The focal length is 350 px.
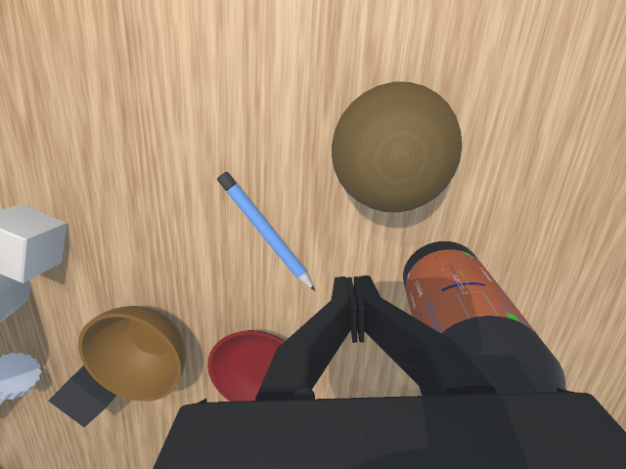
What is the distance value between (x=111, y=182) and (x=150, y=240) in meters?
0.049

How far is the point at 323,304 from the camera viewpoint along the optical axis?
262 mm

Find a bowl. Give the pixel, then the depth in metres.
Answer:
(242, 363), 0.287 metres

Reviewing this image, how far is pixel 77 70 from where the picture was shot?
223mm

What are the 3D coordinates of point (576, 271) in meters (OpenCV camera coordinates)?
(0.175, 0.024, 0.230)

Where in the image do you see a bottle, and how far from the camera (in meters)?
[478,319], 0.150 meters

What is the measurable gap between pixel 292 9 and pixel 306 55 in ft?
0.081

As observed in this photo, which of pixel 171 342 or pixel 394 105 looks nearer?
pixel 394 105

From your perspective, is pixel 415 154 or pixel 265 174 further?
pixel 265 174

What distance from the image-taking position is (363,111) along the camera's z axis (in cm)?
16.1

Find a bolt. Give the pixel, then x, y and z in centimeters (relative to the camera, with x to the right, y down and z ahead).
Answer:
(18, 375), at (-25.5, 12.2, 30.0)

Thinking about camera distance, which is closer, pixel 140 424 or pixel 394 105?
pixel 394 105

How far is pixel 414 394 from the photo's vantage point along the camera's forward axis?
281mm

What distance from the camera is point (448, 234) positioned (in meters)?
0.232

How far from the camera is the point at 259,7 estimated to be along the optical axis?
19.8cm

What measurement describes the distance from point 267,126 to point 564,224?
199 mm

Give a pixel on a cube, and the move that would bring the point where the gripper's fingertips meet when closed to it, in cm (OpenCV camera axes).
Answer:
[29,242], offset (-20.8, -1.9, 8.6)

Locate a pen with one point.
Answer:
(263, 228)

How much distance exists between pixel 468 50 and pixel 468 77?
0.046ft

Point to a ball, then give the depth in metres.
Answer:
(396,147), 0.153 metres

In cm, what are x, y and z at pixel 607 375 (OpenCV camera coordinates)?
(21.7, 10.4, 25.5)

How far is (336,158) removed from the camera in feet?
0.575

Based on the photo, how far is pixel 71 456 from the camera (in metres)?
0.362
